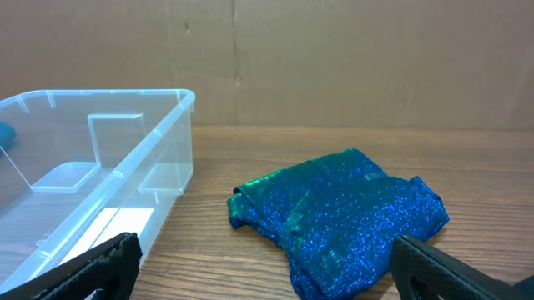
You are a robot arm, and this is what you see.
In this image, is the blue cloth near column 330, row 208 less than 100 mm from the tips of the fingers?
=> No
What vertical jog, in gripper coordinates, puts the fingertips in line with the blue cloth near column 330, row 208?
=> Down: 127 mm
